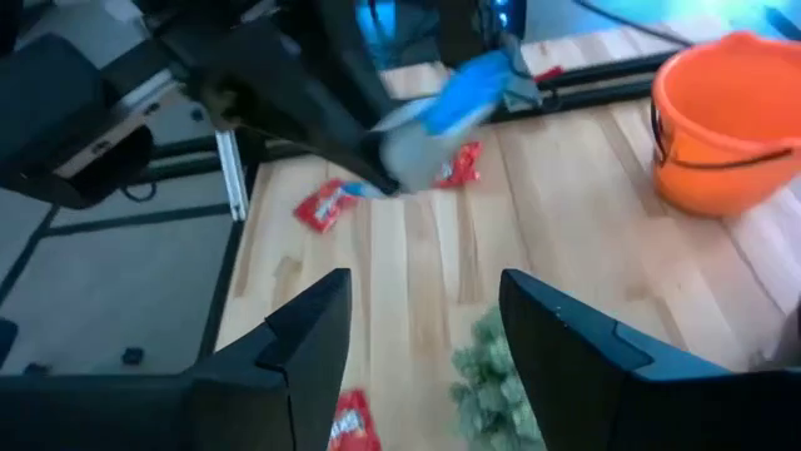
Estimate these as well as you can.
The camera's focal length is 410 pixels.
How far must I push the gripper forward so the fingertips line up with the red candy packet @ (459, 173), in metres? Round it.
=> 0.43 m
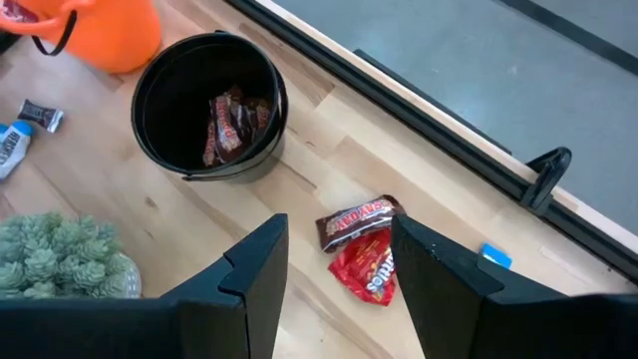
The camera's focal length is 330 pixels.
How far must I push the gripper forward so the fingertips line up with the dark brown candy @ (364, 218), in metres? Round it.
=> 0.22 m
